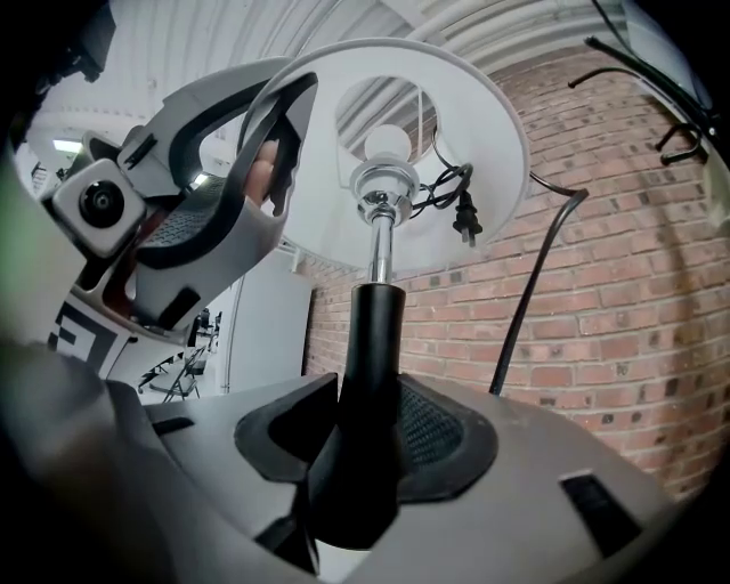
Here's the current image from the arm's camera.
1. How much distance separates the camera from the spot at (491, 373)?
About 386 millimetres
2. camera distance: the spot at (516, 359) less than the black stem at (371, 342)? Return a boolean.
False
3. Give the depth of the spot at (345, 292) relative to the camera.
About 1042 millimetres
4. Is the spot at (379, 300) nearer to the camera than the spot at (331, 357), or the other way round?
The spot at (379, 300)
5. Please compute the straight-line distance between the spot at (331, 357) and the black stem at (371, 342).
About 1008 millimetres
